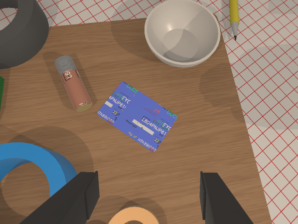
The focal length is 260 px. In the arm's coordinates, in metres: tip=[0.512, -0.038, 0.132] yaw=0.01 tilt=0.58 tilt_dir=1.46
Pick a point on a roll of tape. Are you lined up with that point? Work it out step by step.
Roll of tape: at (40, 156)
Where the gripper would land: (151, 183)
Error right in the image ≈ -0.108 m
Error up in the image ≈ 0.024 m
Image right, in the arm's axes = (cos(yaw), sin(yaw)) = (cos(0.01), sin(0.01)) = (1.000, 0.010)
Image up, in the arm's axes = (-sin(yaw), cos(yaw)) = (-0.010, 1.000)
Move = error right · image right + error up · image up = -0.108 · (1.000, 0.010) + 0.024 · (-0.010, 1.000) = (-0.108, 0.023) m
Target = tip + move = (0.512, -0.038) + (-0.108, 0.023) = (0.404, -0.015) m
Length of the move = √((-0.108)² + 0.023²) = 0.110 m
Lined up (within 0.02 m)? 0.110 ≥ 0.02, so no
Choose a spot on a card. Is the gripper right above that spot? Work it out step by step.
Card: at (137, 116)
Where the gripper would land: (151, 183)
Error right in the image ≈ -0.021 m
Error up in the image ≈ 0.079 m
Image right, in the arm's axes = (cos(yaw), sin(yaw)) = (cos(0.01), sin(0.01)) = (1.000, 0.010)
Image up, in the arm's axes = (-sin(yaw), cos(yaw)) = (-0.010, 1.000)
Move = error right · image right + error up · image up = -0.021 · (1.000, 0.010) + 0.079 · (-0.010, 1.000) = (-0.022, 0.079) m
Target = tip + move = (0.512, -0.038) + (-0.022, 0.079) = (0.490, 0.041) m
Length of the move = √((-0.022)² + 0.079²) = 0.082 m
Lined up (within 0.02 m)? 0.082 ≥ 0.02, so no
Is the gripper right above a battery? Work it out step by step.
Battery: at (73, 84)
Where the gripper would land: (151, 183)
Error right in the image ≈ -0.097 m
Error up in the image ≈ 0.111 m
Image right, in the arm's axes = (cos(yaw), sin(yaw)) = (cos(0.01), sin(0.01)) = (1.000, 0.010)
Image up, in the arm's axes = (-sin(yaw), cos(yaw)) = (-0.010, 1.000)
Move = error right · image right + error up · image up = -0.097 · (1.000, 0.010) + 0.111 · (-0.010, 1.000) = (-0.098, 0.110) m
Target = tip + move = (0.512, -0.038) + (-0.098, 0.110) = (0.414, 0.072) m
Length of the move = √((-0.098)² + 0.110²) = 0.147 m
Lined up (within 0.02 m)? 0.147 ≥ 0.02, so no
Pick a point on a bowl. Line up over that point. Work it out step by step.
Bowl: at (182, 32)
Where the gripper would land: (151, 183)
Error right in the image ≈ 0.034 m
Error up in the image ≈ 0.202 m
Image right, in the arm's axes = (cos(yaw), sin(yaw)) = (cos(0.01), sin(0.01)) = (1.000, 0.010)
Image up, in the arm's axes = (-sin(yaw), cos(yaw)) = (-0.010, 1.000)
Move = error right · image right + error up · image up = 0.034 · (1.000, 0.010) + 0.202 · (-0.010, 1.000) = (0.032, 0.202) m
Target = tip + move = (0.512, -0.038) + (0.032, 0.202) = (0.544, 0.164) m
Length of the move = √(0.032² + 0.202²) = 0.205 m
Lined up to begin with (within 0.02 m)? 0.205 ≥ 0.02, so no
